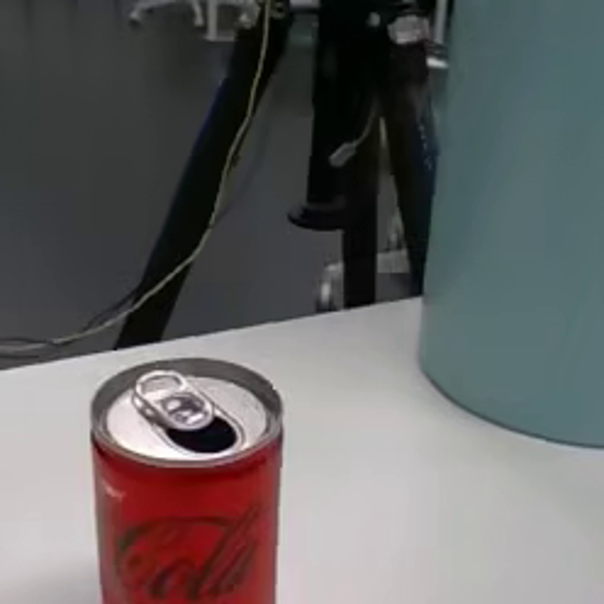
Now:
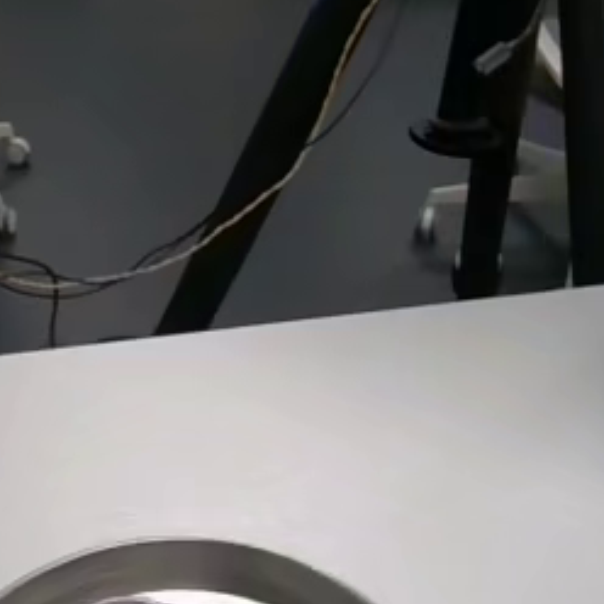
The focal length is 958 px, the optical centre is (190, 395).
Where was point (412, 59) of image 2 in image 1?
[301, 154]
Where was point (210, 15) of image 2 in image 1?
[113, 126]
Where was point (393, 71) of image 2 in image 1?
[284, 166]
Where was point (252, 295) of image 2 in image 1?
hidden
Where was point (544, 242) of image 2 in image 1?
hidden
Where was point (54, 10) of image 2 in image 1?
out of view
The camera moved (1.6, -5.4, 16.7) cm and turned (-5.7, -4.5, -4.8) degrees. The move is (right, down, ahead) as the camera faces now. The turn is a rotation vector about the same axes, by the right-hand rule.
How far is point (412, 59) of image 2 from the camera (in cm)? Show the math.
Match in image 1: (301, 154)
Lens distortion: small
With the camera's turn undone = (301, 154) rotated by (5.7, 4.5, 4.8) degrees = (408, 60)
Disparity in x = 408 - 412 = -4 px, too small to triangulate
Depth by eye ≈ 312.9 cm
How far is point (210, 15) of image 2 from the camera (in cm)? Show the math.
Match in image 1: (113, 126)
Lens distortion: small
With the camera's turn undone = (113, 126) rotated by (5.7, 4.5, 4.8) degrees = (215, 18)
Disparity in x = 215 - 210 = 5 px, too small to triangulate
Depth by eye ≈ 336.9 cm
